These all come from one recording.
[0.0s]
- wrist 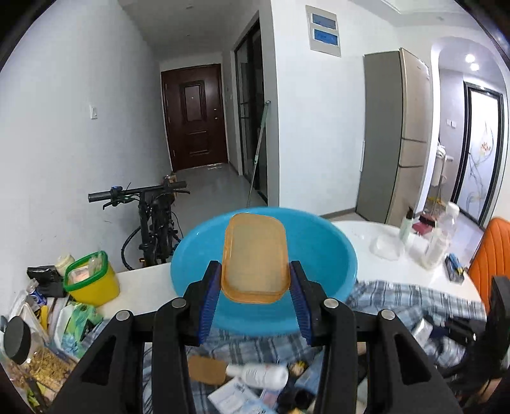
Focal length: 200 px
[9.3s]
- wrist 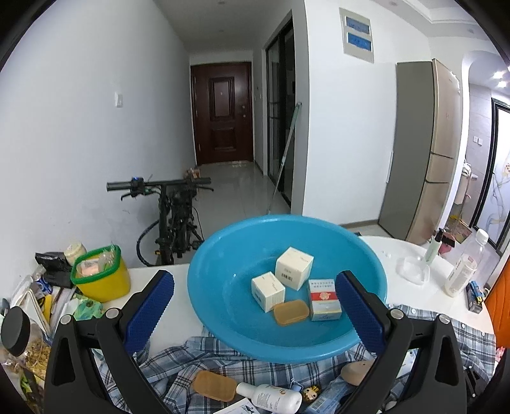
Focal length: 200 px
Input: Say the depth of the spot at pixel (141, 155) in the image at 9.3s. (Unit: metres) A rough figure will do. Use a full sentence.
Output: The spot at pixel (141, 155) in the image at 9.3s is at a depth of 1.3 meters.
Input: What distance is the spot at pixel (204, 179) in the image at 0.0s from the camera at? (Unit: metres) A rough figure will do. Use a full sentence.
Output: The distance from the camera to the spot at pixel (204, 179) in the image at 0.0s is 3.3 meters.
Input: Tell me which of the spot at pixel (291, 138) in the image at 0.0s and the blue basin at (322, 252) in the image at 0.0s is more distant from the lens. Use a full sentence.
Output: Given the spot at pixel (291, 138) in the image at 0.0s and the blue basin at (322, 252) in the image at 0.0s, the farther one from the lens is the spot at pixel (291, 138) in the image at 0.0s.
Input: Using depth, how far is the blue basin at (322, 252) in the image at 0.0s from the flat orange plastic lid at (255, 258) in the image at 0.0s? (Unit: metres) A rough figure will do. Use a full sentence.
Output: As the crow flies, the blue basin at (322, 252) in the image at 0.0s to the flat orange plastic lid at (255, 258) in the image at 0.0s is 0.3 meters.
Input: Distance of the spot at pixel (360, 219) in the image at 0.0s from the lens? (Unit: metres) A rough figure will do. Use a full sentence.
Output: The camera's distance to the spot at pixel (360, 219) in the image at 0.0s comes out to 1.9 meters.
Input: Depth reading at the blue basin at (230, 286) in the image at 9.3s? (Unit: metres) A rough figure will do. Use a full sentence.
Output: Looking through the camera, the blue basin at (230, 286) in the image at 9.3s is about 0.4 meters away.
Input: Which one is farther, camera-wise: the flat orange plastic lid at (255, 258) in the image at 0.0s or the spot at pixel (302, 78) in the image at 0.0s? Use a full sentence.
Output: Of the flat orange plastic lid at (255, 258) in the image at 0.0s and the spot at pixel (302, 78) in the image at 0.0s, the more distant from the viewpoint is the spot at pixel (302, 78) in the image at 0.0s.
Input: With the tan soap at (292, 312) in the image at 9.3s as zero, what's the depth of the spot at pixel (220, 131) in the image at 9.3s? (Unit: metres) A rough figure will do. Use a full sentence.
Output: The extra depth of the spot at pixel (220, 131) in the image at 9.3s over the tan soap at (292, 312) in the image at 9.3s is 3.4 meters.
